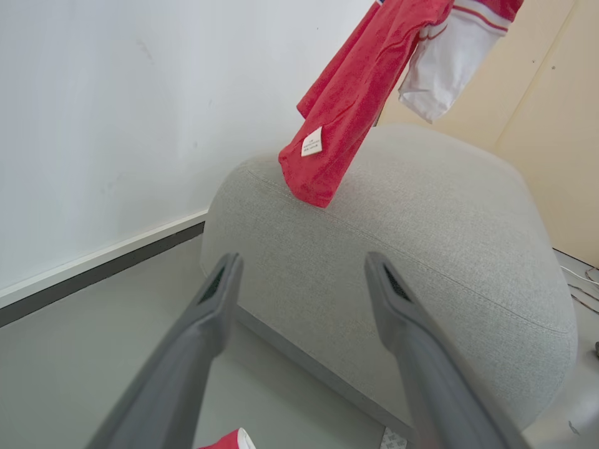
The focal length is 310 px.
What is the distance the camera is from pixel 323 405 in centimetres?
52.2

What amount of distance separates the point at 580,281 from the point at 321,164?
148.6 cm

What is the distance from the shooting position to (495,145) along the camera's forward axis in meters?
1.468

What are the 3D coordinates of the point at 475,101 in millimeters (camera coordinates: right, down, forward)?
(838, -588, 1455)

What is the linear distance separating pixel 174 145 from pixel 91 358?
16.64 inches

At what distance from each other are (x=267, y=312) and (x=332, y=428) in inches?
9.05

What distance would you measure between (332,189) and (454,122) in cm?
142.3

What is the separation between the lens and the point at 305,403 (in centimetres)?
51.5

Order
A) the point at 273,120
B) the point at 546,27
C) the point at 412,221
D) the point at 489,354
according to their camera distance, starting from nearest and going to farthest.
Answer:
the point at 489,354, the point at 412,221, the point at 273,120, the point at 546,27

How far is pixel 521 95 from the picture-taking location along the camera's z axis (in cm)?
136.5

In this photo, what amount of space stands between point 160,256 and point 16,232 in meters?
0.304

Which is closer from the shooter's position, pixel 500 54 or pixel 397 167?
pixel 397 167

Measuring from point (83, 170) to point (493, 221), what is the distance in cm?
66.3

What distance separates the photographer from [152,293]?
2.045 ft

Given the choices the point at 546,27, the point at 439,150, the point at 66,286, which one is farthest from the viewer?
the point at 546,27

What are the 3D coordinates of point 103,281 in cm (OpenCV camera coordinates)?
(-40.5, 11.8, 61.1)

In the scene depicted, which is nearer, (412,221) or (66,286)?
(412,221)

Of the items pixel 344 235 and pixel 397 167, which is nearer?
pixel 344 235

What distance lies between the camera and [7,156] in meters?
0.390

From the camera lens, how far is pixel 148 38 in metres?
0.485

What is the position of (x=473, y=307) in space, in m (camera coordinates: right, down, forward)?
(0.207, 0.099, 0.355)

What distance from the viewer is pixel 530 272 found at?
395 millimetres

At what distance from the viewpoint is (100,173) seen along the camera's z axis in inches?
20.35
